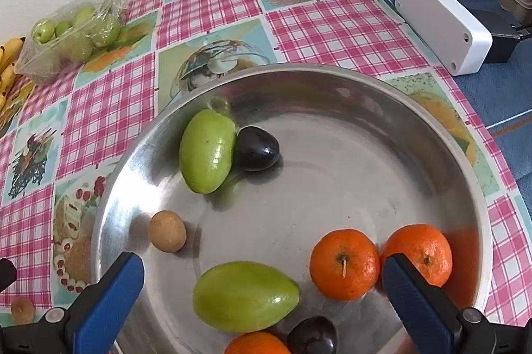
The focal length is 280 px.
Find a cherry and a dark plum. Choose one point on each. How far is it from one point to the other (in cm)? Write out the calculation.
Cherry: at (313, 340), depth ≈ 12.0 cm
Dark plum: at (258, 149), depth ≈ 17.4 cm
Difference in the image plane ≈ 10.0 cm
Depth difference = 17.4 - 12.0 = 5.4 cm
Total distance = √(difference in the image plane² + depth difference²) = √(10.0² + 5.4²) = 11.4 cm
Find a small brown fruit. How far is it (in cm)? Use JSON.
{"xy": [167, 231], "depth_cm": 16.1}
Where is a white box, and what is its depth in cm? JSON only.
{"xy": [443, 23], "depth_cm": 17.8}
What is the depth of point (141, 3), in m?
0.356
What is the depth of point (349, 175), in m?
0.174
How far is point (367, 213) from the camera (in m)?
0.162
